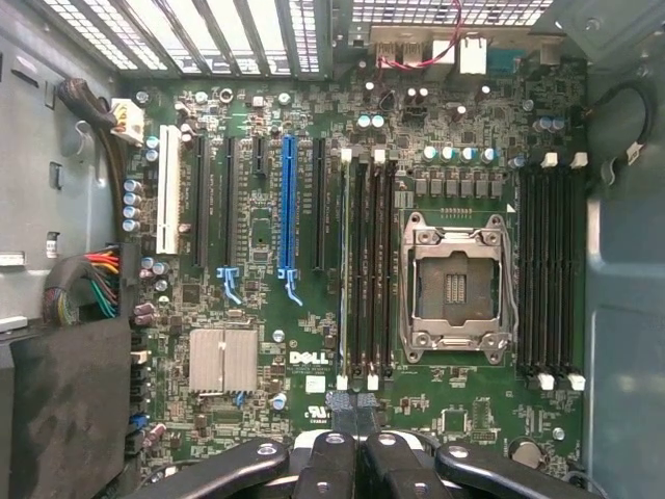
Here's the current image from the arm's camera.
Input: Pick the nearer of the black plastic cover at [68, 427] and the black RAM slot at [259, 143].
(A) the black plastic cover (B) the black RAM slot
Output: (A) the black plastic cover
